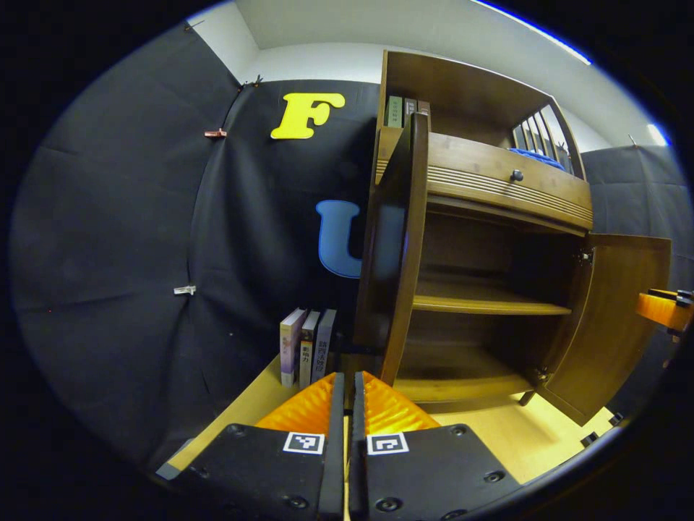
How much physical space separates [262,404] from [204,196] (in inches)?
29.51

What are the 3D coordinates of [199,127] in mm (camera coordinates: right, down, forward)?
(-531, -542, 567)

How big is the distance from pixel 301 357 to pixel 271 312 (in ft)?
1.05

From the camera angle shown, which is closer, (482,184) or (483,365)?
(482,184)

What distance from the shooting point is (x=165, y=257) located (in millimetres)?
582

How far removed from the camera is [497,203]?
1.021 feet

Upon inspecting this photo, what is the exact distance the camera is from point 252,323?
0.76 meters

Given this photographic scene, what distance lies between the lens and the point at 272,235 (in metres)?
0.76

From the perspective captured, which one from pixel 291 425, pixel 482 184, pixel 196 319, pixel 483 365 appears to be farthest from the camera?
pixel 196 319

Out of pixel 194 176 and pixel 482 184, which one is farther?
pixel 194 176

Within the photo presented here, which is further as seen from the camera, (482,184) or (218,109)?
(218,109)

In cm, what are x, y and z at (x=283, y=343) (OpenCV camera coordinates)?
(-15.4, 22.4, 50.7)

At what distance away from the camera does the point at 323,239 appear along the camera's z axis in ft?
2.55

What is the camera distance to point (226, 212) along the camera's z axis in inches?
28.64

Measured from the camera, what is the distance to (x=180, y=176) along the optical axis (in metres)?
0.57

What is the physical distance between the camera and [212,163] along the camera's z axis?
26.44 inches

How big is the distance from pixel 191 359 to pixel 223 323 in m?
0.22

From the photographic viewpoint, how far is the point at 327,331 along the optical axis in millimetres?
515

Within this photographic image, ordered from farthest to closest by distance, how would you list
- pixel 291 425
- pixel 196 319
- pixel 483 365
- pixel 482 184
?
pixel 196 319, pixel 483 365, pixel 482 184, pixel 291 425

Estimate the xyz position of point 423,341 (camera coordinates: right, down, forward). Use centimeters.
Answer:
(22.1, 26.8, 60.8)

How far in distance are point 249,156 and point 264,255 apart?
16.65 inches

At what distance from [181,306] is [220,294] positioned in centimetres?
15.7

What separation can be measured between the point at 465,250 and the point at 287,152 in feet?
2.34
